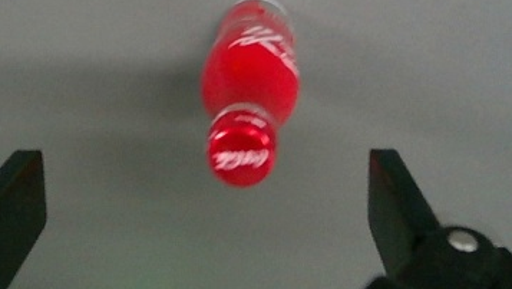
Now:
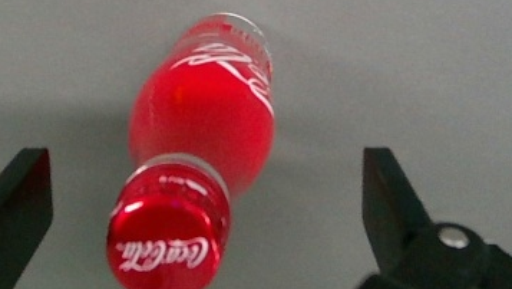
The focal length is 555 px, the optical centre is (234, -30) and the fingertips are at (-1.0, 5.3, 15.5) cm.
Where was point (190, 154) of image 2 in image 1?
[251, 104]
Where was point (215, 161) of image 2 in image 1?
[265, 108]
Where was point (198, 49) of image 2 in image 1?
[245, 32]
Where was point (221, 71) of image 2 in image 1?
[263, 49]
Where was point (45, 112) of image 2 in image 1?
[113, 69]
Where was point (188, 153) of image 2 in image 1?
[250, 103]
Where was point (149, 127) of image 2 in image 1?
[220, 86]
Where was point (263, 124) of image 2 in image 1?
[292, 85]
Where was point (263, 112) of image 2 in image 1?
[291, 77]
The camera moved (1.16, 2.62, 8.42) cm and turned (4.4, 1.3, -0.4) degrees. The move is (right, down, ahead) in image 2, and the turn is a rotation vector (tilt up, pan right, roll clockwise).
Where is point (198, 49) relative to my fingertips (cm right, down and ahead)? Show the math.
Match in image 1: (245, 32)
Lens distortion: small
With the camera's turn undone = (245, 32) rotated by (-4.4, -1.3, 0.4) degrees = (232, 76)
Shift in x = 232 - 198 = 34 px
Pixels from centre = 232 - 234 = -2 px
Depth = (focal length * move right - pixels from centre * move ahead) / shift = (555 * 1.16 - (-2) * 8.42) / 34 = (643.8 - (-16.84)) / 34 = 660.64 / 34 = 19.4 cm
Right of the camera = (x - centre x) * depth / focal length = (198 - 234) * 19.4 / 555 = -1.3 cm
Down from the camera = (y - centre y) * depth / focal length = (49 - (-30)) * 19.4 / 555 = 2.8 cm
Offset = (right, down, depth) - fingertips = (-1.3, 2.8, 19.4) - (-1.0, 5.3, 15.5) = (-0.3, -2.5, 3.9) cm
Between the fingers? no
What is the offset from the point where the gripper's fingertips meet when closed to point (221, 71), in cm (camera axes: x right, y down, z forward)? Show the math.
Match in image 1: (263, 49)
Lens distortion: small
With the camera's turn undone = (263, 49) rotated by (-4.4, -1.3, 0.4) degrees = (250, 93)
Shift in x = 250 - 221 = 29 px
Pixels from centre = 250 - 234 = 16 px
Depth = (focal length * move right - pixels from centre * move ahead) / shift = (555 * 1.16 - 16 * 8.42) / 29 = (643.8 - 134.72) / 29 = 509.08 / 29 = 17.6 cm
Right of the camera = (x - centre x) * depth / focal length = (221 - 234) * 17.6 / 555 = -0.4 cm
Down from the camera = (y - centre y) * depth / focal length = (71 - (-30)) * 17.6 / 555 = 3.2 cm
Offset = (right, down, depth) - fingertips = (-0.4, 3.2, 17.6) - (-1.0, 5.3, 15.5) = (0.6, -2.1, 2.1) cm
Between the fingers? no
